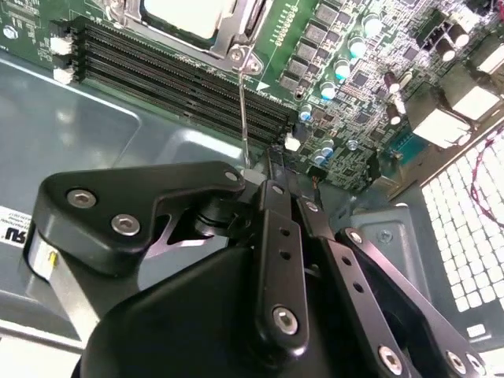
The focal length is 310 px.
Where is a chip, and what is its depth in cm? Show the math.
Location: (316, 33)
Edge pixels: (306, 29), (323, 38)
Span in pixels = sqrt((323 - 306)**2 + (38 - 29)**2) = 19 px
Physical span ~ 1.0 cm
Distance = focal length * physical span / span in pixels = 310 * 1.0 / 19 = 16.3 cm
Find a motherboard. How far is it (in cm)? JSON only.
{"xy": [339, 71], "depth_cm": 17.0}
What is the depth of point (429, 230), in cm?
16.7
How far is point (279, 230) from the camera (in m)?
0.091
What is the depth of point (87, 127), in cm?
19.3
